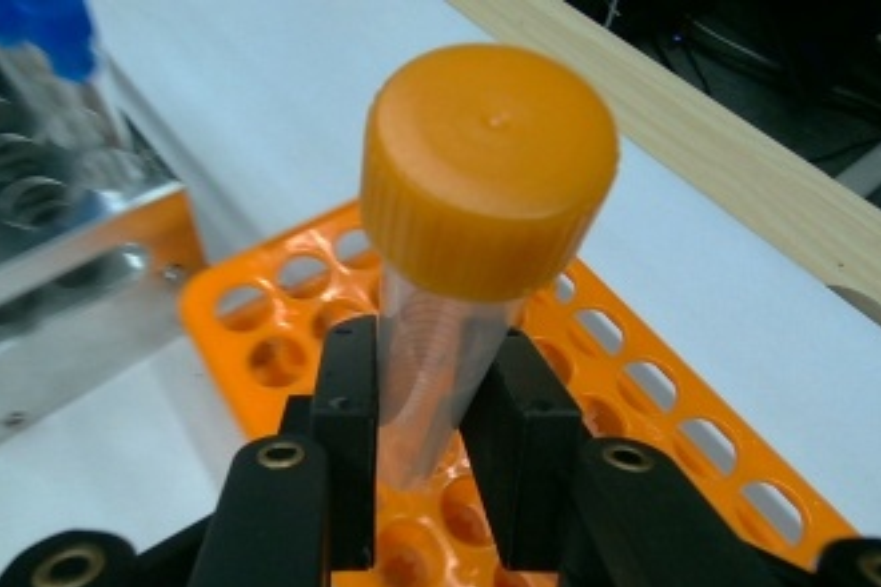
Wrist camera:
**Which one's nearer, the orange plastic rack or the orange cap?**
the orange cap

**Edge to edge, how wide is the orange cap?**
1.8 centimetres

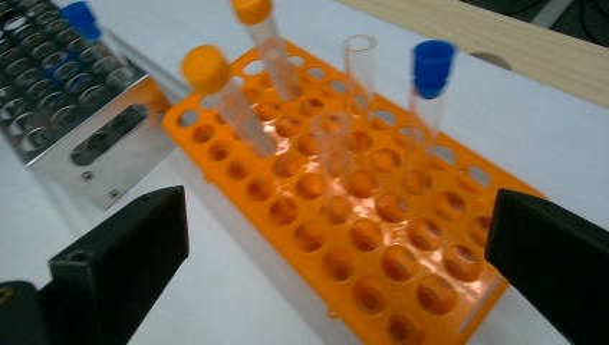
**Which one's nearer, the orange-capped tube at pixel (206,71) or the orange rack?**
the orange-capped tube

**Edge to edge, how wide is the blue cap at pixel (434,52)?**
1.3 centimetres

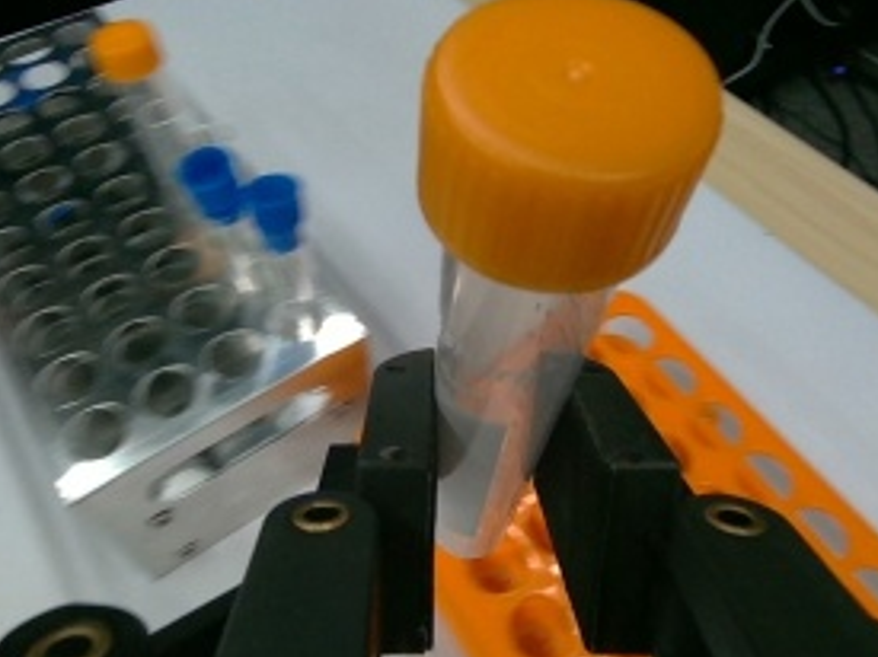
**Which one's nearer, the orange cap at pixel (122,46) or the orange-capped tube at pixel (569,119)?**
the orange-capped tube

